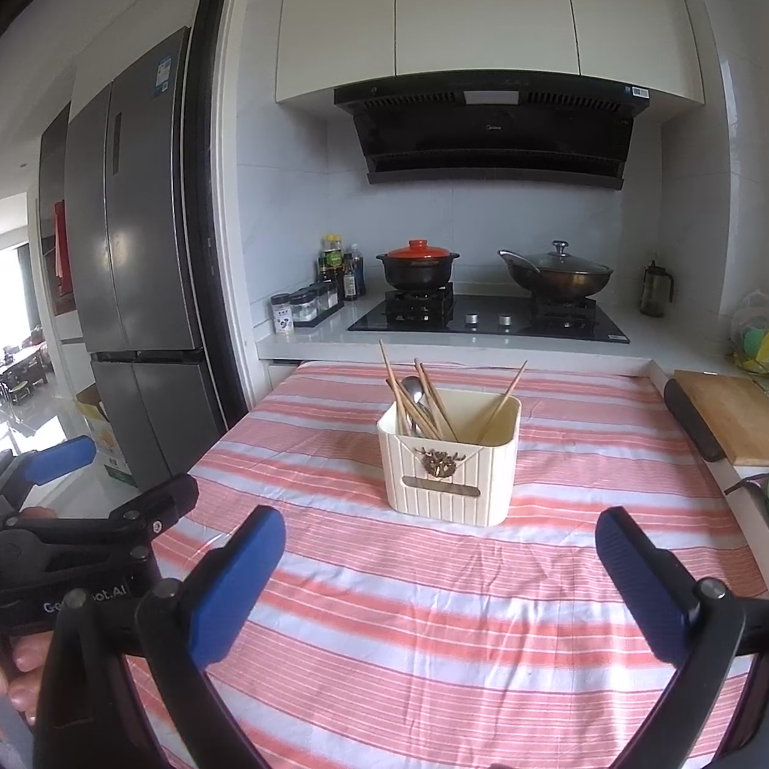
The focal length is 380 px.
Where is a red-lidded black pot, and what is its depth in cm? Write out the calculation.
Pixel: (416, 266)
Edge pixels: (384, 268), (453, 260)
Size in pixels = √((453 - 384)² + (268 - 260)²) = 69 px
Real size ≈ 20.5 cm
Distance from the camera = focal length × real size / size in pixels = 380 × 20.5 / 69 = 112.9 cm
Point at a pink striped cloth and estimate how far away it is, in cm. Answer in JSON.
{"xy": [396, 640], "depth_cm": 31.1}
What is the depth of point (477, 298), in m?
1.274
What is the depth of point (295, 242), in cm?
108.9
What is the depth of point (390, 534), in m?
0.439
